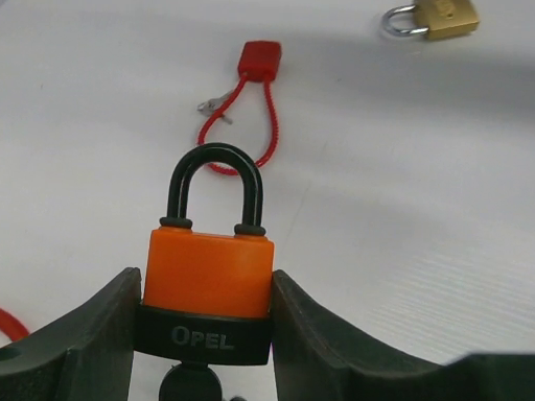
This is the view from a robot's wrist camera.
Q: Sweeping your gaze up the frame from its lower edge, which would you notice first, the brass padlock near [445, 15] or the orange padlock near [204, 312]?
A: the orange padlock
Q: If a tracker's offset is estimated x minus true x (rightward positive), and it put the estimate on the brass padlock near [445, 15] when the truth was the orange padlock near [204, 312], is the offset negative or positive?
A: positive
Q: If a cursor moved straight across the picture from left to right, would it pass the brass padlock near [445, 15] before the orange padlock near [204, 312]?
A: no
